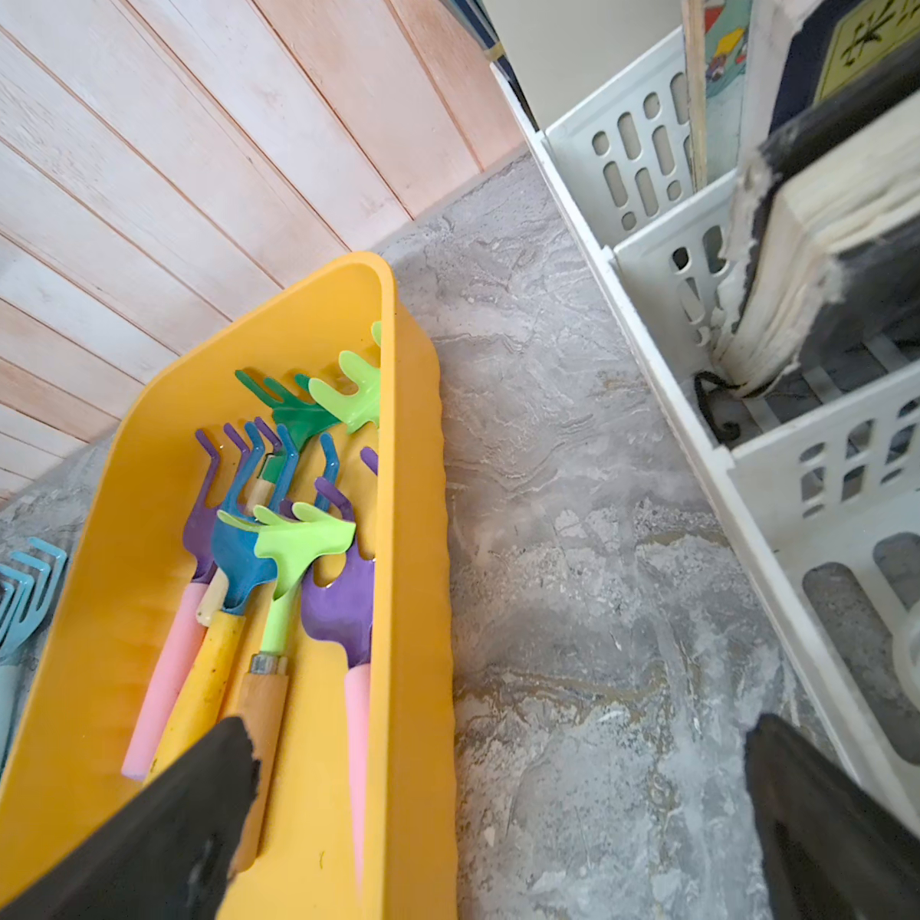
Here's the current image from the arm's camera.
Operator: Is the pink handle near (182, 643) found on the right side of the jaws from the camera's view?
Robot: no
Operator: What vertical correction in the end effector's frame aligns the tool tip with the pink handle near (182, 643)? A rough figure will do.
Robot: down by 14 cm
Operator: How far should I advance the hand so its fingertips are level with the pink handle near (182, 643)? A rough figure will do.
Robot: 16 cm
